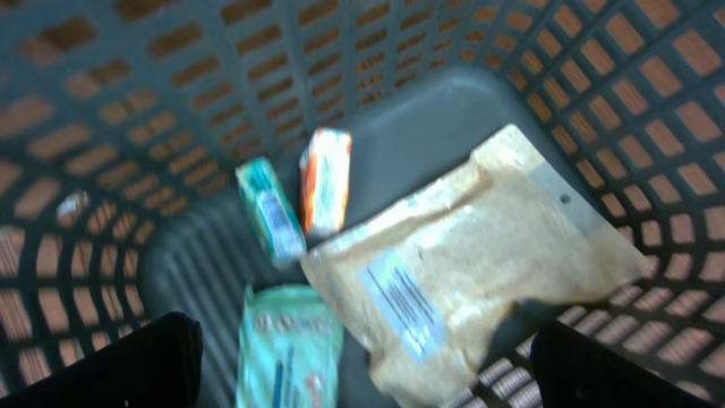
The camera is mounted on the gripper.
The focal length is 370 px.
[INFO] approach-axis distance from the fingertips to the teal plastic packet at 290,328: 14 cm
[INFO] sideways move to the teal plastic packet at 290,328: 5 cm to the left
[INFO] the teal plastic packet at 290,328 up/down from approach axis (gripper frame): 13 cm down
